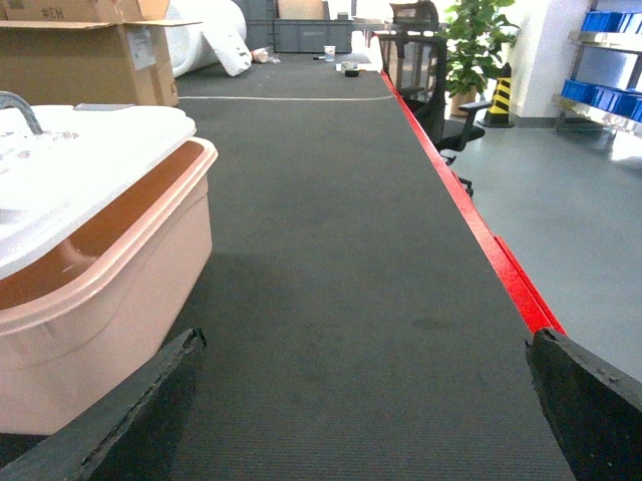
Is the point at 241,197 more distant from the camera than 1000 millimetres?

no

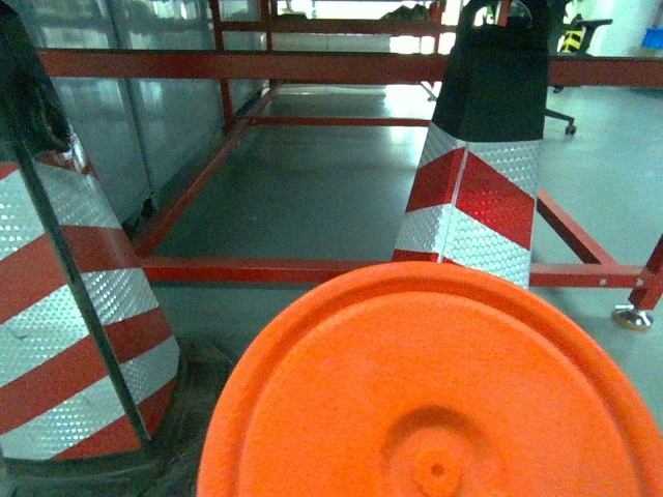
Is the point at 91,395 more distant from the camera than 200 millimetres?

yes

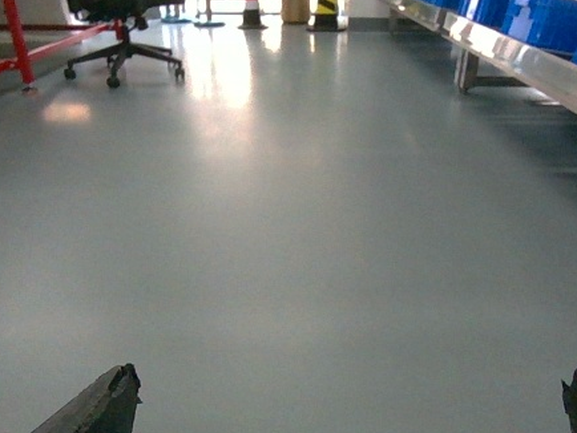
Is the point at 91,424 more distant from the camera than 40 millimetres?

yes

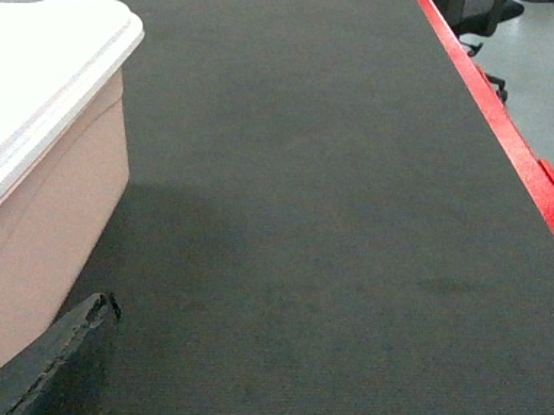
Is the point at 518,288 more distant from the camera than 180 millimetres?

yes

